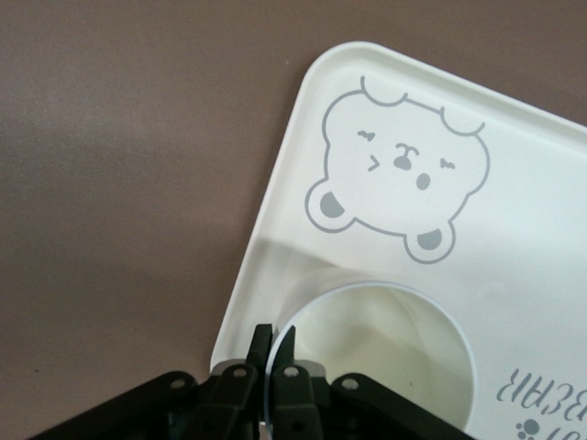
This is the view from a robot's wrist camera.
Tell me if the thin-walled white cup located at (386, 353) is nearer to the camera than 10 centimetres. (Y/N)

N

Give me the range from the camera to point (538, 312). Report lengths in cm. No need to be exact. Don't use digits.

twenty-two centimetres

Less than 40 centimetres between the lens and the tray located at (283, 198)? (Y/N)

Y

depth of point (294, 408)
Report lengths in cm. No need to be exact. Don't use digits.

nine centimetres

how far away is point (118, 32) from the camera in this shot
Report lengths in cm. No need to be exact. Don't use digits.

nineteen centimetres

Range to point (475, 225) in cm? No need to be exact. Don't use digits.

twenty-one centimetres

